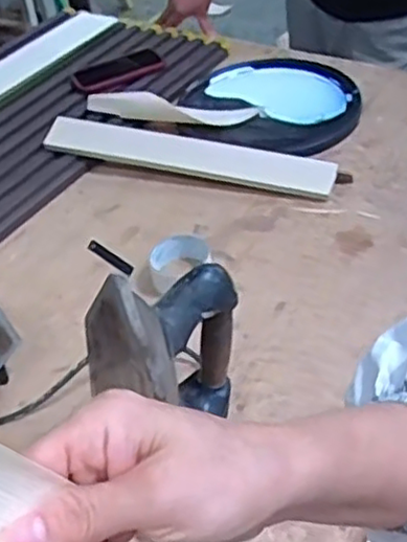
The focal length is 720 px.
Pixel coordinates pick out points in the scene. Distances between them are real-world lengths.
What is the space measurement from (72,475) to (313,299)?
0.68 meters

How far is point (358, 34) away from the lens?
1.47 metres

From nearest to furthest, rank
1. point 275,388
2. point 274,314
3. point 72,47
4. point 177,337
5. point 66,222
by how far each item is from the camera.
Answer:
point 177,337 → point 275,388 → point 274,314 → point 66,222 → point 72,47

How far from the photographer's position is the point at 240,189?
42.98 inches

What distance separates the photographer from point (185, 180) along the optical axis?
1.12 m

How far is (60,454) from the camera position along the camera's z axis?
25.5 centimetres

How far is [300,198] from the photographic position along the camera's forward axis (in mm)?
1055

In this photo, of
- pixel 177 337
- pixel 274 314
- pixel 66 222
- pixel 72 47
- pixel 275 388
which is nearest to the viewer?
pixel 177 337

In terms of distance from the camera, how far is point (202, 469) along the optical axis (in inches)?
9.96

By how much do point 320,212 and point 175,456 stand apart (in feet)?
2.68

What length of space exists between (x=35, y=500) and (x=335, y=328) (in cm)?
65.4

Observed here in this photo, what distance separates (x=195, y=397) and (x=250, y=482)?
0.48m

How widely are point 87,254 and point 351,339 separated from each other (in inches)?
15.79

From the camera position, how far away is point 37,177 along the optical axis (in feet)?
3.84

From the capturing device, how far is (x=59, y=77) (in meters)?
1.37

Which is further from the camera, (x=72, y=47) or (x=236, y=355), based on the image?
(x=72, y=47)

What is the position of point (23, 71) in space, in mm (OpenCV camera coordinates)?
(-358, -397, 1463)

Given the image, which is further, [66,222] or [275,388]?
[66,222]

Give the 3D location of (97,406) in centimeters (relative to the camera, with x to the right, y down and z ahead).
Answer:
(-3.9, 5.0, 26.3)

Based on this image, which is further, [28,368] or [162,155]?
[162,155]

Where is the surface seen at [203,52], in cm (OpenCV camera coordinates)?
(0.1, -41.5, 138.5)

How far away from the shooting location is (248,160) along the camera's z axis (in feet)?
3.53

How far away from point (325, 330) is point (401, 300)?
0.342ft
